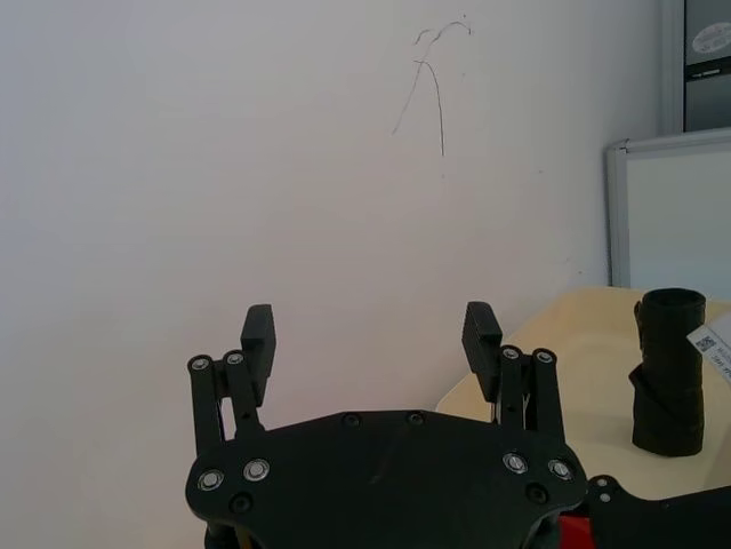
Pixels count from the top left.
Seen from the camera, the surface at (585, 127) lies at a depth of 73.9 cm.
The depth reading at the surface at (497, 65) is 56.2 cm.
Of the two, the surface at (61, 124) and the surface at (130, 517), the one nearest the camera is the surface at (61, 124).
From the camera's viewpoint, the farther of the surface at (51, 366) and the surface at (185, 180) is the surface at (185, 180).
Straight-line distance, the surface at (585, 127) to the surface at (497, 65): 26.6 cm.
